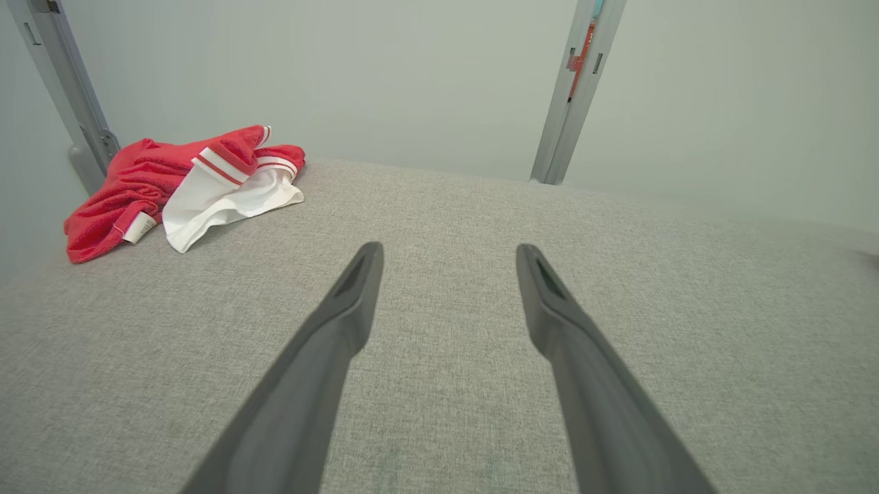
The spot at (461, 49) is 77 mm above the table.
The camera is 185 mm above the table.
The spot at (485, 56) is 70 mm above the table.
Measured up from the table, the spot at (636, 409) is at 130 mm.
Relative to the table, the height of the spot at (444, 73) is 34 mm.
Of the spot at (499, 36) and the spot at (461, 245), the spot at (499, 36) is higher.
